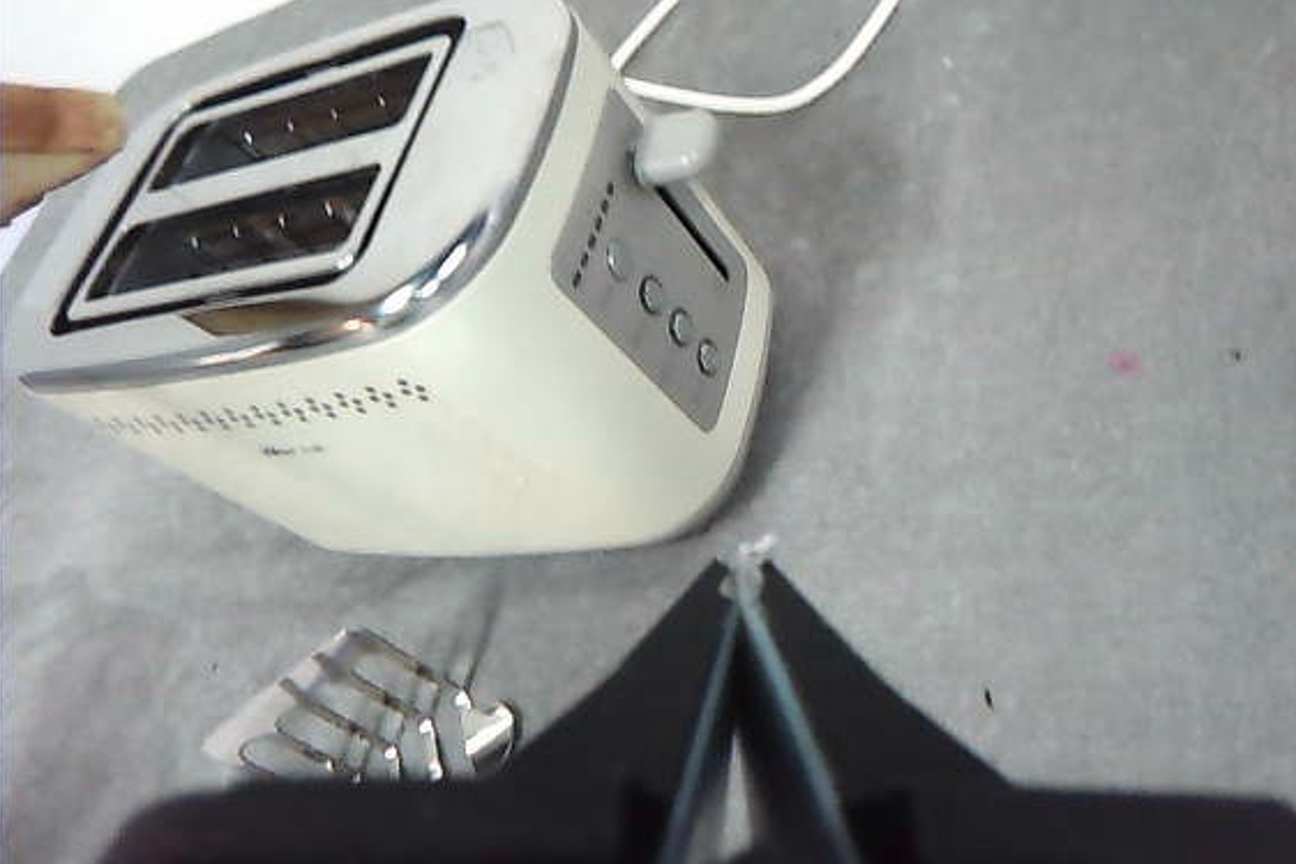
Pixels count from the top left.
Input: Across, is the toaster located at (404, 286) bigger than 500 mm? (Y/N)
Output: N.
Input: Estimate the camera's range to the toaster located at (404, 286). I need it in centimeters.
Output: 29.2
